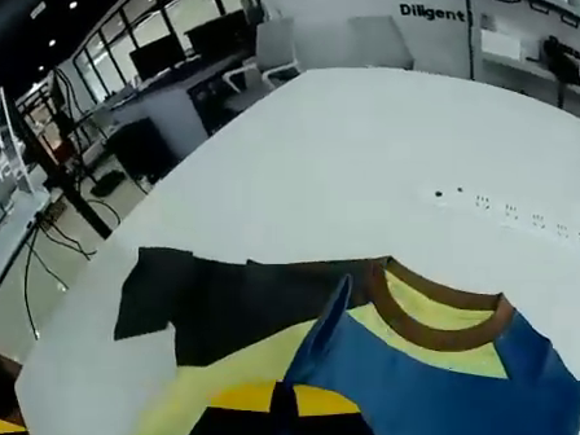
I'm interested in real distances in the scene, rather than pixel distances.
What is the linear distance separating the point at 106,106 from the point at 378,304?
197.15 inches

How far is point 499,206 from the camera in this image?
0.270 metres

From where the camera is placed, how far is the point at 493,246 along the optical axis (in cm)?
23.4

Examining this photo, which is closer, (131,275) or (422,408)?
(422,408)

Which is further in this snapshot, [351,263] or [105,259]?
[105,259]

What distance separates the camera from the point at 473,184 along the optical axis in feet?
1.005

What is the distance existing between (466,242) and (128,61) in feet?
17.508

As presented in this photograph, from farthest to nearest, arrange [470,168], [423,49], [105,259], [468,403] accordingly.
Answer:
[423,49] → [105,259] → [470,168] → [468,403]

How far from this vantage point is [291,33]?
5.026 ft

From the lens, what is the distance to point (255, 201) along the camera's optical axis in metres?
0.374

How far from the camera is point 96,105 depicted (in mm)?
4220

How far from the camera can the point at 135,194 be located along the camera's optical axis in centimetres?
220.7

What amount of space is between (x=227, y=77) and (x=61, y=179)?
1676 mm

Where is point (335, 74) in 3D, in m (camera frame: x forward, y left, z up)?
(0.761, -0.144, 0.450)

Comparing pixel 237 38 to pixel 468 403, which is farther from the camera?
pixel 237 38

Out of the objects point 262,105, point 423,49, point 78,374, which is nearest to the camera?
point 78,374

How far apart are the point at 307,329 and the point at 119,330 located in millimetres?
232

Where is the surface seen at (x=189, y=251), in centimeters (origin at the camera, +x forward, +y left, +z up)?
(30.7, 11.9, -3.9)

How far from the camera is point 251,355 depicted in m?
0.215

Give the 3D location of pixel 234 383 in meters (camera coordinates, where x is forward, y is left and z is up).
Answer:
(0.198, 0.047, -0.141)

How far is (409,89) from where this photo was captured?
1.892 feet

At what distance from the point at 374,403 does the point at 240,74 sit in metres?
2.191

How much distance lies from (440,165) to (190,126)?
1.921 m
